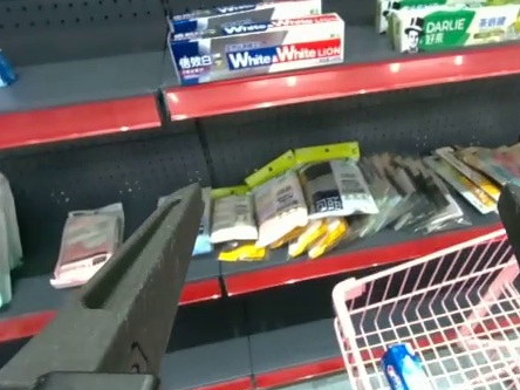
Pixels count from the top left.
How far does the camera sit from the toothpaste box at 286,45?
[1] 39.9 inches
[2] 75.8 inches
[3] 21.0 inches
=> 3
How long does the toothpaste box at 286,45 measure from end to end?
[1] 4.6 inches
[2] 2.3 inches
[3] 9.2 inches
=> 3
